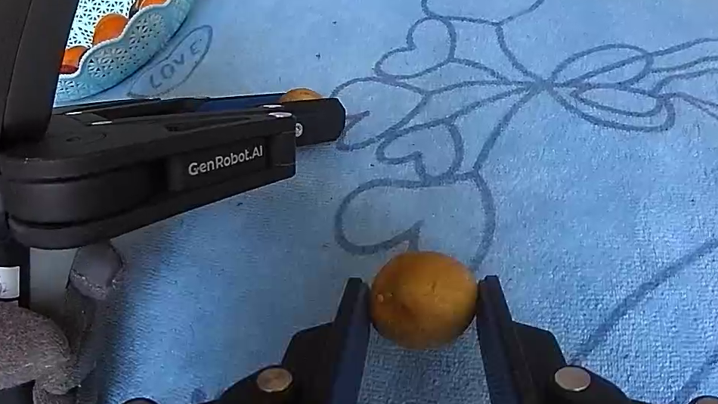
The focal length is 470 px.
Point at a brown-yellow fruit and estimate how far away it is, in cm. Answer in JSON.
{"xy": [425, 296], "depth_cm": 10.7}
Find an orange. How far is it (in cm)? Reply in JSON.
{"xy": [109, 26], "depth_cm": 30.5}
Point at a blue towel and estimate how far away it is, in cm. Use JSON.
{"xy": [605, 84], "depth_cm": 20.2}
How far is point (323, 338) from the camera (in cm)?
9.0
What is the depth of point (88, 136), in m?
0.087
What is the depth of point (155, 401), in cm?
13.2
